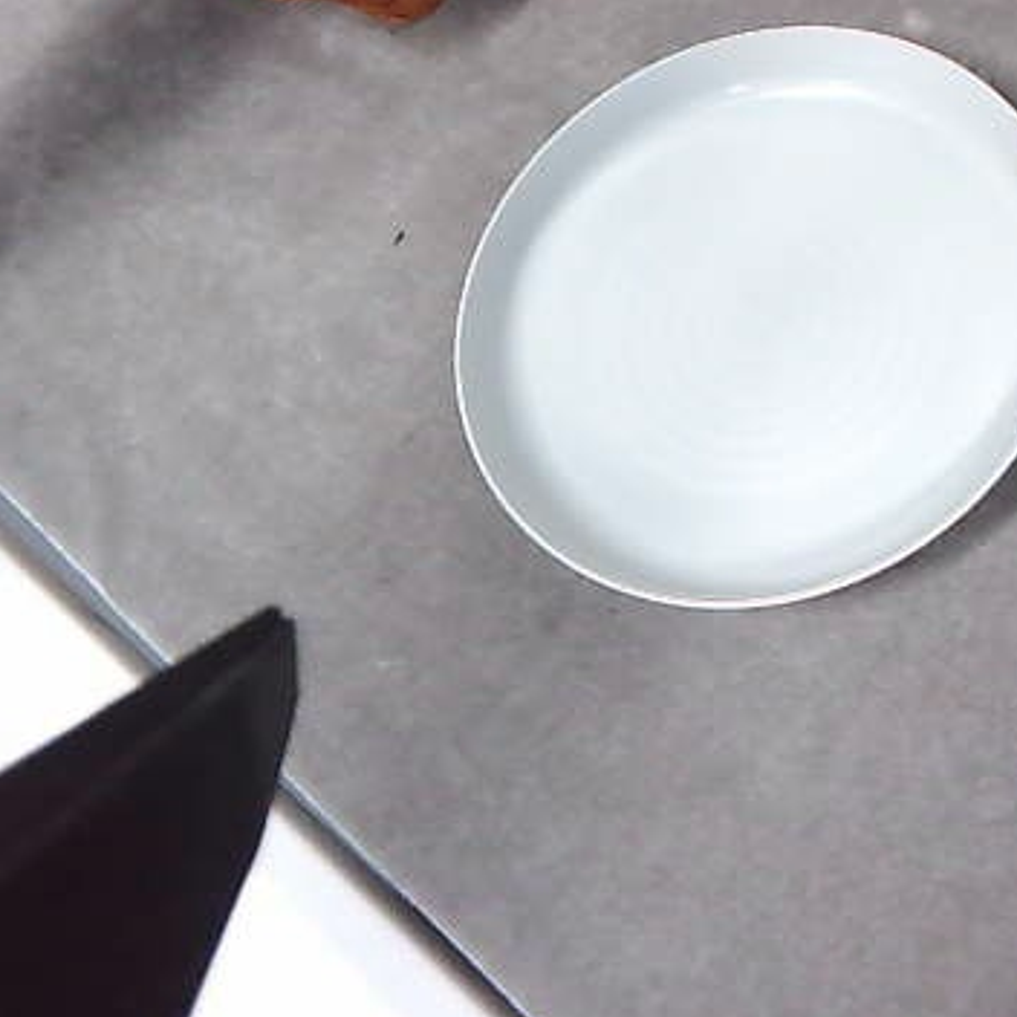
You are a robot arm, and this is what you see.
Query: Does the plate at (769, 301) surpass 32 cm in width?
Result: No
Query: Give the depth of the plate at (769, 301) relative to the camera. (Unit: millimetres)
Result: The plate at (769, 301) has a depth from the camera of 392 mm.
